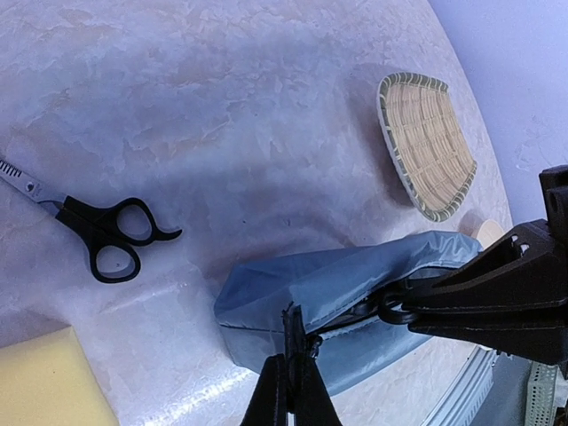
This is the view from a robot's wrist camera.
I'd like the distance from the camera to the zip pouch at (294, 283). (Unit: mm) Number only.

119

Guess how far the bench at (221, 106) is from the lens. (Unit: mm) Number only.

220

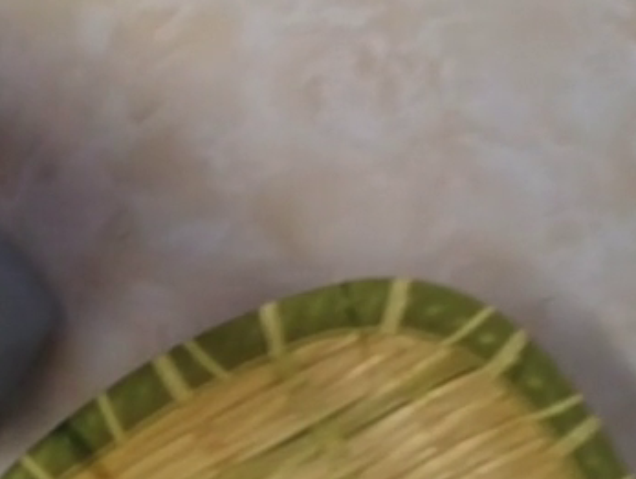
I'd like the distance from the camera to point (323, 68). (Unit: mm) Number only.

281

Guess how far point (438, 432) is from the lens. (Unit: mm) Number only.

235

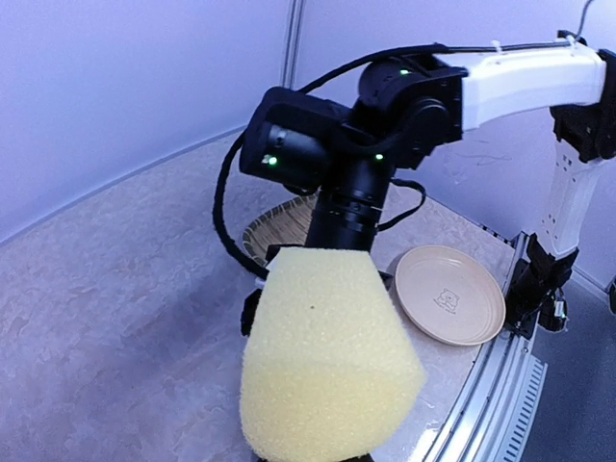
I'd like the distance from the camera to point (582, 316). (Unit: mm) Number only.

519

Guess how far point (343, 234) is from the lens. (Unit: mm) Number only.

264

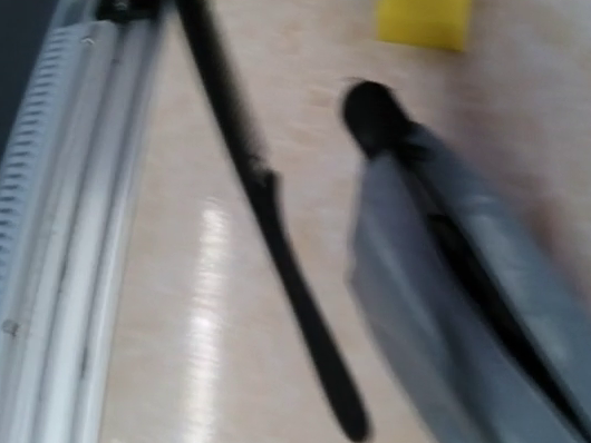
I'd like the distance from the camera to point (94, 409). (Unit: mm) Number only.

348

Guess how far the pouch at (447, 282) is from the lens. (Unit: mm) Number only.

258

